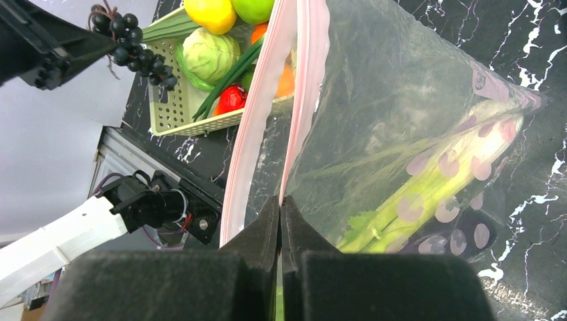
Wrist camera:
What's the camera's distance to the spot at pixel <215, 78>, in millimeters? From the viewpoint of this photo, the spot at pixel <215, 78> is 463 millimeters away.
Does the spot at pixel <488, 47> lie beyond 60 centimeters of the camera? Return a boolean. False
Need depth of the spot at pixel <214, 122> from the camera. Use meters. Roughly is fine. The camera is separated from the spot at pixel <214, 122> by 0.46 meters.
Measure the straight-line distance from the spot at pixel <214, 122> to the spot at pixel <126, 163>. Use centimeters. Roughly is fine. The distance of the spot at pixel <214, 122> from the spot at pixel <126, 163> is about 35 centimeters.
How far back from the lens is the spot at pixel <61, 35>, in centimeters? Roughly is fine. The spot at pixel <61, 35> sits 32 centimeters from the camera.
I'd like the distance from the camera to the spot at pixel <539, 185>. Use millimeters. Measured from the camera, the spot at pixel <539, 185> is 320 millimeters away.
